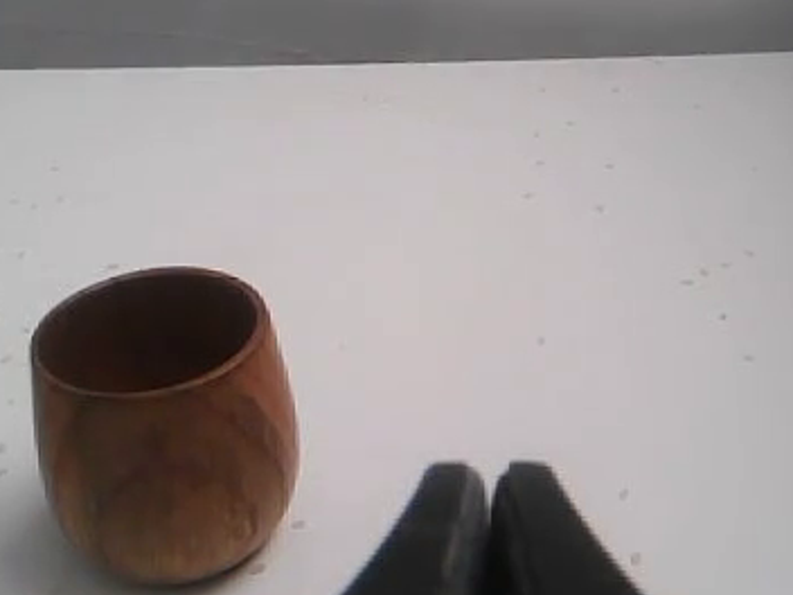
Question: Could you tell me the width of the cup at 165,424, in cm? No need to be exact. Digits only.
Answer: 7

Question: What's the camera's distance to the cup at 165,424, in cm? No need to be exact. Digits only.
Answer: 31

